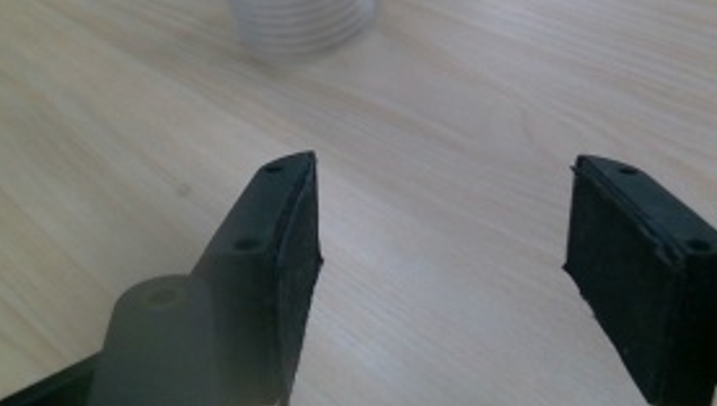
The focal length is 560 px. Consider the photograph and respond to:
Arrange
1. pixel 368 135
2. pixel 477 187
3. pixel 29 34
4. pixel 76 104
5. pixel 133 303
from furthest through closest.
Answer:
pixel 29 34 > pixel 76 104 > pixel 368 135 > pixel 477 187 > pixel 133 303

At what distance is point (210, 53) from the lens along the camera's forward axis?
27.0cm

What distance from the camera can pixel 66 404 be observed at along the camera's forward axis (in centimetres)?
6.5

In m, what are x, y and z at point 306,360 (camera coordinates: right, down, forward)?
(-0.014, 0.045, 0.167)

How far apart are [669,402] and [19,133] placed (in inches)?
10.58

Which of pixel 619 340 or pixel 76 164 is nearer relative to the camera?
pixel 619 340

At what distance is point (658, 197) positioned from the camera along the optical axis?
0.08 metres

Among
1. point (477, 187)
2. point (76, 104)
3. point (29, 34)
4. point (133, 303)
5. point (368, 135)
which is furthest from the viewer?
point (29, 34)

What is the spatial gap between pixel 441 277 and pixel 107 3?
254mm

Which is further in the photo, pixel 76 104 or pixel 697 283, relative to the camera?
pixel 76 104

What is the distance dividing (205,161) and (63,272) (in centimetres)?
6.2

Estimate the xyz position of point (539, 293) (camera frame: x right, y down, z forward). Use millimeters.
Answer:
(54, 27, 167)

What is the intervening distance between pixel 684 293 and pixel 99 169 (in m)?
0.22

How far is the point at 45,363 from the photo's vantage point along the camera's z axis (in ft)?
0.60

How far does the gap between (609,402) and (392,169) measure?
0.10m

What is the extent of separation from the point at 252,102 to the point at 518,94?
0.11m

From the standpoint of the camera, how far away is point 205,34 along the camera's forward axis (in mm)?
280

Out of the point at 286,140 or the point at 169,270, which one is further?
the point at 286,140

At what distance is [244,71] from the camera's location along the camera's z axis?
0.26 metres

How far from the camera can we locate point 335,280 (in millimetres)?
182

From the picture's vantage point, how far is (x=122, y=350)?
6.1cm

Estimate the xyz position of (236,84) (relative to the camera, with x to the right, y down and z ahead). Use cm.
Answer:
(-5.4, -5.3, 25.2)

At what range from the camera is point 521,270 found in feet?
0.57
